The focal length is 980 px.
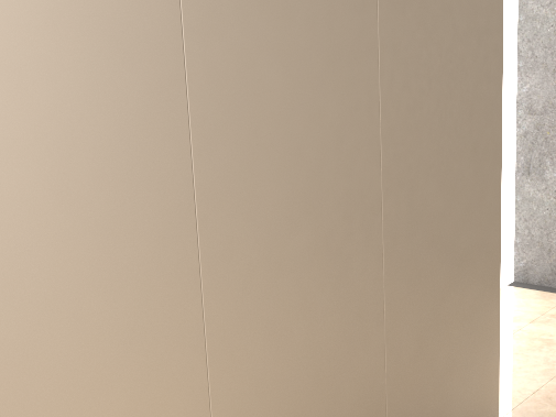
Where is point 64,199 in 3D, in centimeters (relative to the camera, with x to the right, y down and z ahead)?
(-44, -2, 203)

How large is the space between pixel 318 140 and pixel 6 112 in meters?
1.01

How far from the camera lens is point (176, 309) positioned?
2.32 m

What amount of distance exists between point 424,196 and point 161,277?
118cm

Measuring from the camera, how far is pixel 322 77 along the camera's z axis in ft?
8.78

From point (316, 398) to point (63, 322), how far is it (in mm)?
984

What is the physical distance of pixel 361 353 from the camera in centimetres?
297

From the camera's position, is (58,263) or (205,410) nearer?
(58,263)

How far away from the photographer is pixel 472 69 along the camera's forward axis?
3.33m

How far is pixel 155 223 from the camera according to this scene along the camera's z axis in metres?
2.24

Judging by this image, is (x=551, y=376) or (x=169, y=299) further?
(x=551, y=376)

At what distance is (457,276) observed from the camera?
340 cm

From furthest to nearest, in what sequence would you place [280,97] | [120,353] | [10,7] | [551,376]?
[551,376] > [280,97] > [120,353] > [10,7]

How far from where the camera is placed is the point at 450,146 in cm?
326

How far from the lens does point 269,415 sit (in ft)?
8.65

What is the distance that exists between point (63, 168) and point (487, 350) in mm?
2120

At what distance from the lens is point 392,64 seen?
2.94 meters

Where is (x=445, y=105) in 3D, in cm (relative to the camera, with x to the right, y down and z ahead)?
(55, -34, 321)

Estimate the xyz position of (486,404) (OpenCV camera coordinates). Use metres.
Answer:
(0.80, 0.75, 3.68)

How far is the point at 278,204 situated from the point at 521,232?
3297mm

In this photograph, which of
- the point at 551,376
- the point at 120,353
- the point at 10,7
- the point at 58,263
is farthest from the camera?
the point at 551,376

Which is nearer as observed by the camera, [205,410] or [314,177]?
[205,410]

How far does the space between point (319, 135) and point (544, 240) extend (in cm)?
314
